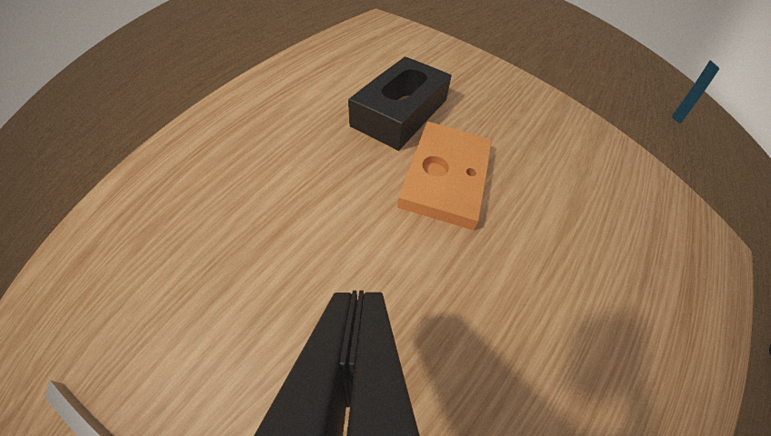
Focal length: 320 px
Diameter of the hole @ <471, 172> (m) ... 0.006 meters
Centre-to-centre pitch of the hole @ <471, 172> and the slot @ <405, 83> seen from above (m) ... 0.076 meters
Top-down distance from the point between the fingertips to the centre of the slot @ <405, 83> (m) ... 0.160 meters
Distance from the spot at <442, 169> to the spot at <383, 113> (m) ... 0.049 meters
